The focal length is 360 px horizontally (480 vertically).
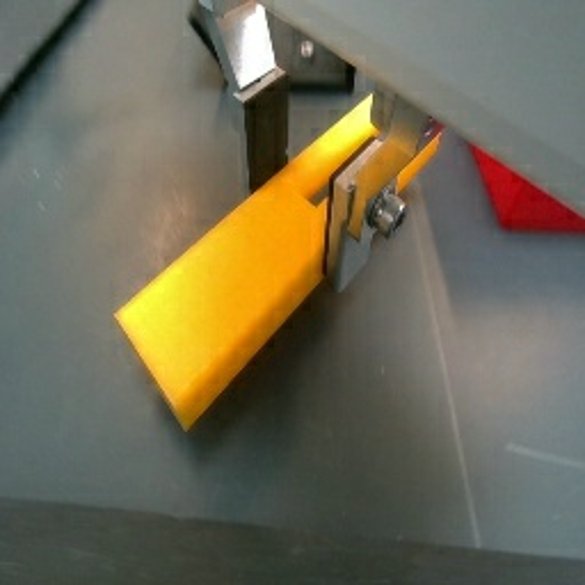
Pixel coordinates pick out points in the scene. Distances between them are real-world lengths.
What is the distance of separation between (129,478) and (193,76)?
0.686ft

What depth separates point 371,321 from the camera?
15.0cm

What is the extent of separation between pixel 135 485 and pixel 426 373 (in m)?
0.11

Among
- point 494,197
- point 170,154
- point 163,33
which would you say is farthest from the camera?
point 163,33

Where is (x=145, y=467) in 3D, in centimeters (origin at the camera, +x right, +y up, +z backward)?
(-4.8, -4.5, -12.2)

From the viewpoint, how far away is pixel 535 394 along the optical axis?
0.13 metres

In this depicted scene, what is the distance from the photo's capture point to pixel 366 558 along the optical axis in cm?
9.6

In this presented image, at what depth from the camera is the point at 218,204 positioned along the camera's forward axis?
186 millimetres

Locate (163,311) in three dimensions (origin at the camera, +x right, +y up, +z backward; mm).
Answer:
(-40, -5, -116)

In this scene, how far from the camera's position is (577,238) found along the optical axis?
17.2cm

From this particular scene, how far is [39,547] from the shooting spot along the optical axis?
9.3 centimetres

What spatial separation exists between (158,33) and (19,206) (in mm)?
163

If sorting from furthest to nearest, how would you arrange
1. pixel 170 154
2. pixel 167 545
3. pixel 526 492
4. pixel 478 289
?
pixel 170 154, pixel 478 289, pixel 526 492, pixel 167 545

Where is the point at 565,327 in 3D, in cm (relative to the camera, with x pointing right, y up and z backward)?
(11.7, -1.1, -14.7)

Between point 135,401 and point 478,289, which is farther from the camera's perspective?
point 478,289

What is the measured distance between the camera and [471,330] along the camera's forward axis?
147 millimetres

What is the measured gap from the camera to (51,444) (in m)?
0.12

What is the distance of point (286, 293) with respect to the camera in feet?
0.40

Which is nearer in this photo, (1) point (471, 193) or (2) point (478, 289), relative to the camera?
(2) point (478, 289)

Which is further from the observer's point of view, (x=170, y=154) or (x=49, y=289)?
(x=170, y=154)

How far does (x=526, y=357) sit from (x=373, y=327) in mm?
61

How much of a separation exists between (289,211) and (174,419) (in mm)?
72
